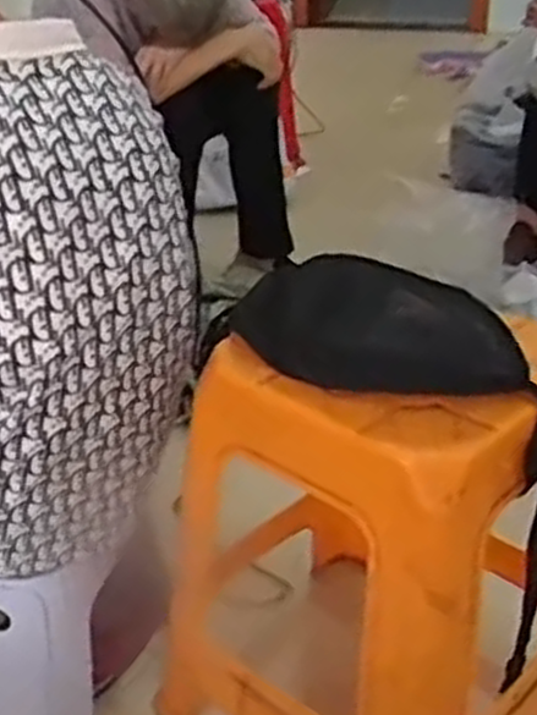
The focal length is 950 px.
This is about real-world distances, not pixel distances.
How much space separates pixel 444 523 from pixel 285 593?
0.579 metres

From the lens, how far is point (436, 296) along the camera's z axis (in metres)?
0.847

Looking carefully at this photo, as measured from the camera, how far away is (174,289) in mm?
906

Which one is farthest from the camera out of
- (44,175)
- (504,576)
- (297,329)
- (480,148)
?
(480,148)

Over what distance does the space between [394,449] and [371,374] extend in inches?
3.89

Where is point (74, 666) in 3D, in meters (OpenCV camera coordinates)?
(-0.218, 0.347, 1.055)

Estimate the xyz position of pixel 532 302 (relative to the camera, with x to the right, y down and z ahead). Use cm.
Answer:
(53.9, -11.3, 198.7)

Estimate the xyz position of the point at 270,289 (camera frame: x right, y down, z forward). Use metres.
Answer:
(0.002, -0.060, 0.832)

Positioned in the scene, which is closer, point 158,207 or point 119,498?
point 158,207

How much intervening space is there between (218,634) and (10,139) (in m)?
0.793

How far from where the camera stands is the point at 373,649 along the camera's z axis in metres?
0.810

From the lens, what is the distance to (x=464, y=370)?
0.820 m

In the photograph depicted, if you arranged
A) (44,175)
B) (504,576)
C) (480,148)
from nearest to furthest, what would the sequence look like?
(44,175), (504,576), (480,148)

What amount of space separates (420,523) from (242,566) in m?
0.595

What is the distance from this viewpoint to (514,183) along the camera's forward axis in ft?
8.070

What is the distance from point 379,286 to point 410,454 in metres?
0.167

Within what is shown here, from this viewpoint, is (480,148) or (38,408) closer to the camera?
(38,408)

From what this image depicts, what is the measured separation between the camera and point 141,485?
1.027 m

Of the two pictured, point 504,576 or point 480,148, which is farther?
point 480,148

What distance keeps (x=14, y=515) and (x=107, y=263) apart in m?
0.271

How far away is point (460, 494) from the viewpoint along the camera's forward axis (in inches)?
30.33

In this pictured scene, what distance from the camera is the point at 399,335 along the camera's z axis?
825 mm

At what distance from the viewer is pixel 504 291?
1.960 metres
